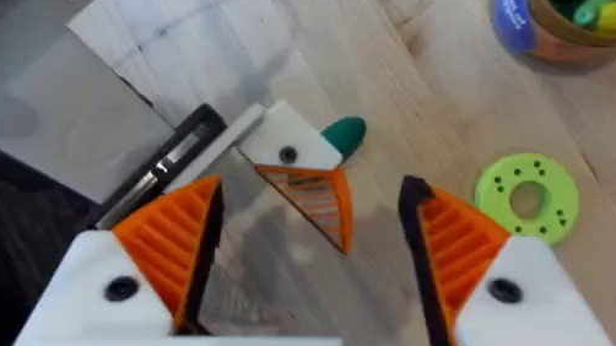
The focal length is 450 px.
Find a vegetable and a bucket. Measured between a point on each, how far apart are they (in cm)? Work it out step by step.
Vegetable: at (346, 135), depth: about 40.7 cm
Bucket: at (574, 6), depth: about 35.6 cm
Offset across the image: about 20.2 cm
Depth offset = 40.7 - 35.6 = 5.1 cm
Distance = sqrt(offset across the image^2 + depth offset^2) = sqrt(20.2^2 + 5.1^2) = 20.8 cm
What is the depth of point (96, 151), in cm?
21.2
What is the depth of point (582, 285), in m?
0.416
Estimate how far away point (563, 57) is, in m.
0.389
